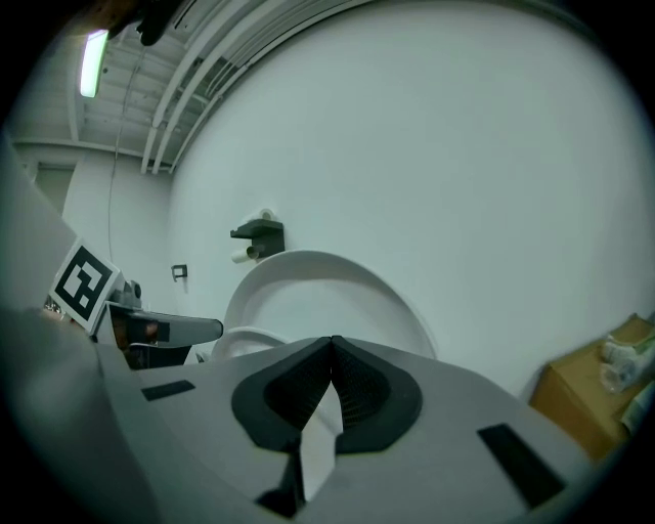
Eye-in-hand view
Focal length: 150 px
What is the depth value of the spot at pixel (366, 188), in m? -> Roughly 0.342 meters from the viewpoint.
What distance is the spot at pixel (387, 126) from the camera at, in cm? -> 30.5 centimeters or so.
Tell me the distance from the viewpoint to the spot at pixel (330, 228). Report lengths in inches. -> Roughly 15.4 inches.
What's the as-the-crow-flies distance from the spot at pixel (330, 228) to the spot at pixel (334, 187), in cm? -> Roughly 10.9 centimeters in a straight line.
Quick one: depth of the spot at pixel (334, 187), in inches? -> 15.0 inches from the camera.
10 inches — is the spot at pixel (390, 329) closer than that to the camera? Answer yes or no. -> yes
